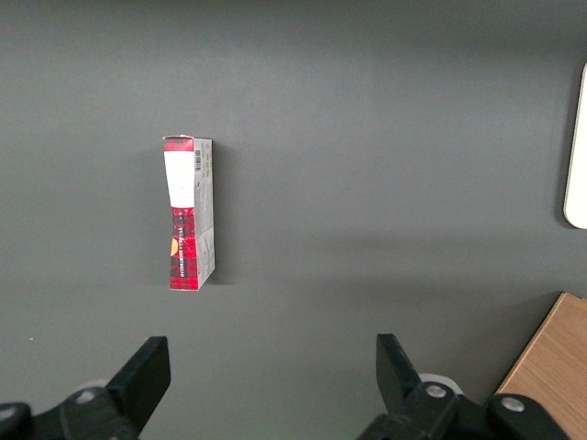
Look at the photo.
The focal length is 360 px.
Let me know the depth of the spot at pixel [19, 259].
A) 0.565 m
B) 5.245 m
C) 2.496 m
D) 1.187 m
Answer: A
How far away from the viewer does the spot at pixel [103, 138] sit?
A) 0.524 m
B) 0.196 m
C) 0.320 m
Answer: A
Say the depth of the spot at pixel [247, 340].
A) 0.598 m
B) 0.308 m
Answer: A
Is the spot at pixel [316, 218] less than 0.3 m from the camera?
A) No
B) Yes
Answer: A
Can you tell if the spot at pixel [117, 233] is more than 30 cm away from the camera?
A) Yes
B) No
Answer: A
